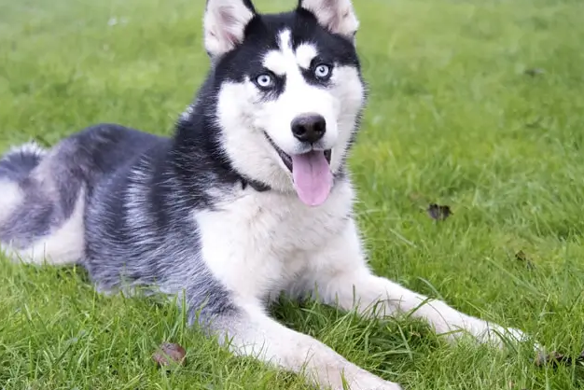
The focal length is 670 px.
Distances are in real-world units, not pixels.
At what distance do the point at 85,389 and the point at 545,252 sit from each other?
2466 mm

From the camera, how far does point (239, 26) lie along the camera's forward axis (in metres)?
3.05

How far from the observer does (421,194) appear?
4.40 m

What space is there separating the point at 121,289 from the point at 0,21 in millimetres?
7053

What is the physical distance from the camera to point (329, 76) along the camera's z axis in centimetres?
293

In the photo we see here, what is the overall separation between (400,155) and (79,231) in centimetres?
238

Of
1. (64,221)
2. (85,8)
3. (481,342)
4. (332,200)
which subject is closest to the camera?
(481,342)

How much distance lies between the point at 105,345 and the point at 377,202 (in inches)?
87.0

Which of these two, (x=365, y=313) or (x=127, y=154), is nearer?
(x=365, y=313)

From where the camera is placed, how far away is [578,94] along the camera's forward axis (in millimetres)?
6132

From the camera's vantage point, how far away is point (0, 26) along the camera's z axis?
28.8ft

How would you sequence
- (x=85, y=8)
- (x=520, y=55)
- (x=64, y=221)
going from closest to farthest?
(x=64, y=221), (x=520, y=55), (x=85, y=8)

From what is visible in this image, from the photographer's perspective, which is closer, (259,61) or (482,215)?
(259,61)

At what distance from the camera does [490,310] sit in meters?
3.04

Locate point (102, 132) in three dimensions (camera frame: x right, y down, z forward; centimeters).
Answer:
(-117, -38, 414)

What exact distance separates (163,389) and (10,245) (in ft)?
6.08

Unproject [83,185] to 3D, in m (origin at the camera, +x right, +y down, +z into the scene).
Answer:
(-1.22, -0.06, 3.92)

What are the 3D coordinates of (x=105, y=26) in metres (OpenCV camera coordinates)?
(-2.47, -2.24, 8.91)

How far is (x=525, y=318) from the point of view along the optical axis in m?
2.92

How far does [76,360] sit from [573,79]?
5.75m

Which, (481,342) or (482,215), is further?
(482,215)

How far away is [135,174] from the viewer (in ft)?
11.9

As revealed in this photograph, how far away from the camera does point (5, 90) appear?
6.62 meters
